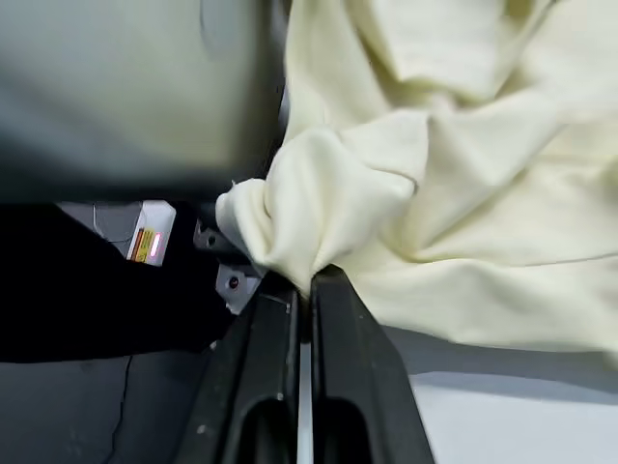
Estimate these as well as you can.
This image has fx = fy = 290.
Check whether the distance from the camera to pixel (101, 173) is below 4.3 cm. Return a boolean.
False

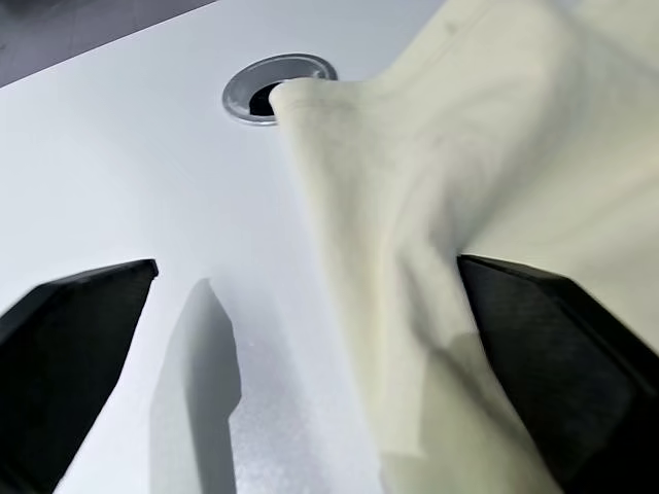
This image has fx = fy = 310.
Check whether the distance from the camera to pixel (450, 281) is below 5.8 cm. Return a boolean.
False

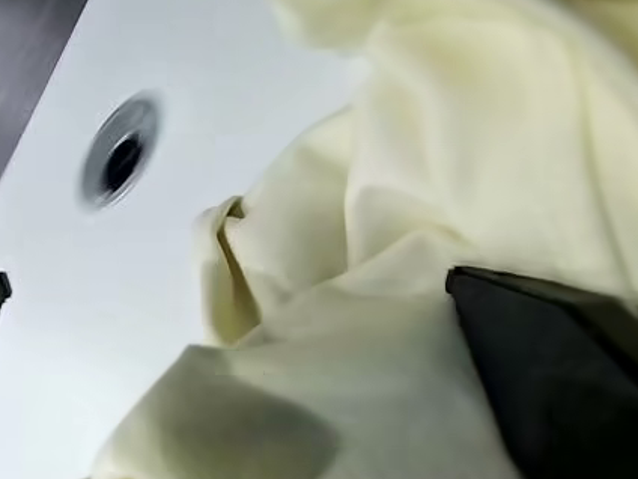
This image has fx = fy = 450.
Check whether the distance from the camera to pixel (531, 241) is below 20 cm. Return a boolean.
True

